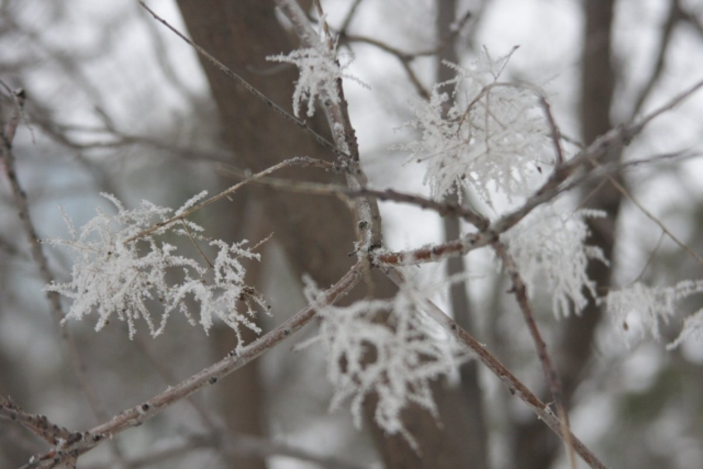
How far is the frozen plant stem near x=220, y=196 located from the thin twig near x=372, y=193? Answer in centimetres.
7.7 centimetres
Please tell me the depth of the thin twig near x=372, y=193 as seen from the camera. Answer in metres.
0.313 metres
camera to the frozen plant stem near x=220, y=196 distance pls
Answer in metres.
0.360 metres
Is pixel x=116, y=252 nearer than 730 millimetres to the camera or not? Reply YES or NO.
YES
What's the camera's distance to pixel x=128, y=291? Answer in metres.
0.381 metres
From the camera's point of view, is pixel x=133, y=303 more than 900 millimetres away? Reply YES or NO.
NO
